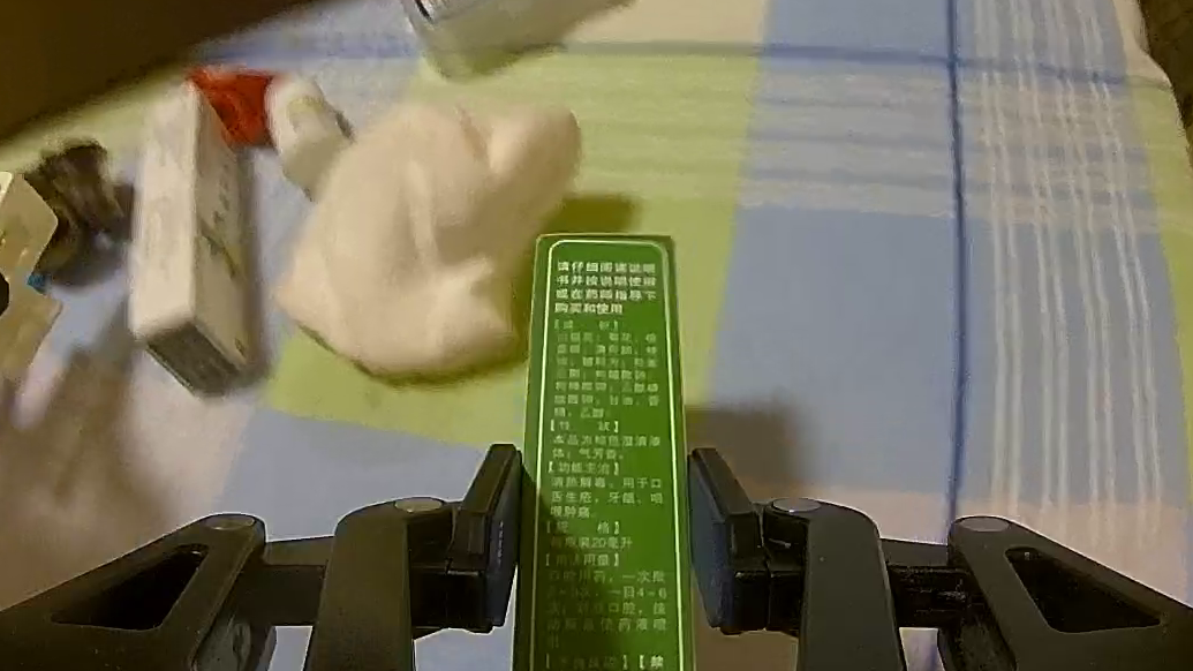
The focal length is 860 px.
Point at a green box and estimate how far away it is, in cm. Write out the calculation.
Pixel: (602, 590)
Edge pixels: (526, 470), (684, 472)
Span in pixels = √((684 - 526)² + (472 - 470)²) = 158 px
Physical span ≈ 2.3 cm
Distance from the camera = focal length × physical span / span in pixels = 860 × 2.3 / 158 = 12.5 cm
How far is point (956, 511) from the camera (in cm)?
21.8
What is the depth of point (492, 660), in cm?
21.4
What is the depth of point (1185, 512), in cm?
19.9
